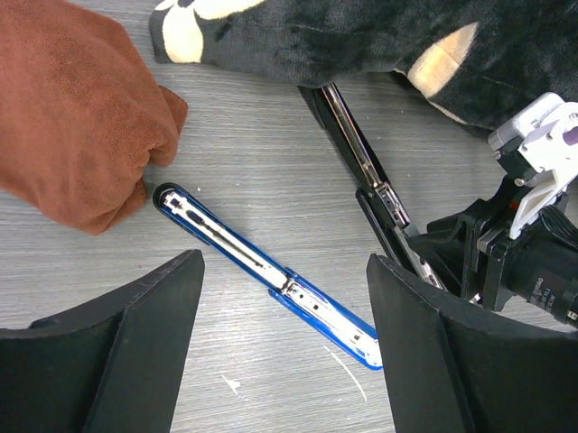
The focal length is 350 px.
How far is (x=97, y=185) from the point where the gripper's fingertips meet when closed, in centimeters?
17.2

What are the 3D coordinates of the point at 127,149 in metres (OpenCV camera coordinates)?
(-0.104, -0.044, 0.227)

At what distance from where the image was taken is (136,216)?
0.315m

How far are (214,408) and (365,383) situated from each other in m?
0.157

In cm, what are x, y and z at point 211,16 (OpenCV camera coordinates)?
(-6.0, -15.7, 27.3)

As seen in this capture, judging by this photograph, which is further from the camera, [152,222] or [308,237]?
[308,237]

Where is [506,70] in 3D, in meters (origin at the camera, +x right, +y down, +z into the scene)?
(0.173, -0.117, 0.279)

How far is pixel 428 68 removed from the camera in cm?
29.6

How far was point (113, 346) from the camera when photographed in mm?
73

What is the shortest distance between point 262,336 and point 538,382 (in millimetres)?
312

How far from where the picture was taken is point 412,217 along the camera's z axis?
1.283 ft

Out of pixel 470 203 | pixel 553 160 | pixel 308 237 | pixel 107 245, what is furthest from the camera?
pixel 470 203

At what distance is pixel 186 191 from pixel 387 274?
8.95 inches

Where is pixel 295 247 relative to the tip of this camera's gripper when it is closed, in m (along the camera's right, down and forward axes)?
(0.009, 0.013, 0.206)

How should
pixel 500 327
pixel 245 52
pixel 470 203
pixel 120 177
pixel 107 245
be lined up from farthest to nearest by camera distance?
1. pixel 470 203
2. pixel 107 245
3. pixel 245 52
4. pixel 120 177
5. pixel 500 327

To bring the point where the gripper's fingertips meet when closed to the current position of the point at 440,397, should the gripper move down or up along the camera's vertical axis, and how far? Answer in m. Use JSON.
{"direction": "down", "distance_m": 0.024}

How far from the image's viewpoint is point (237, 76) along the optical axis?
13.42 inches

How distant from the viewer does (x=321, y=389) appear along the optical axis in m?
0.360

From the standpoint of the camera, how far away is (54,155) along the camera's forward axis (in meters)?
0.255

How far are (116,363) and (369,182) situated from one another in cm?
30.9

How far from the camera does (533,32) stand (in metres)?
0.257

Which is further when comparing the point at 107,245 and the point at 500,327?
the point at 107,245

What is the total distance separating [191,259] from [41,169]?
207 millimetres

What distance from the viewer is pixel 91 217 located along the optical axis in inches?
10.35

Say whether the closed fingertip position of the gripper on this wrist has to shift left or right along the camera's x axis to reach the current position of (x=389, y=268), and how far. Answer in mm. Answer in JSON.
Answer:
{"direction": "right", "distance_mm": 36}

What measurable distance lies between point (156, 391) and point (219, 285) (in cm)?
23.9

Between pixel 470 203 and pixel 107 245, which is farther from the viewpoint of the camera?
pixel 470 203
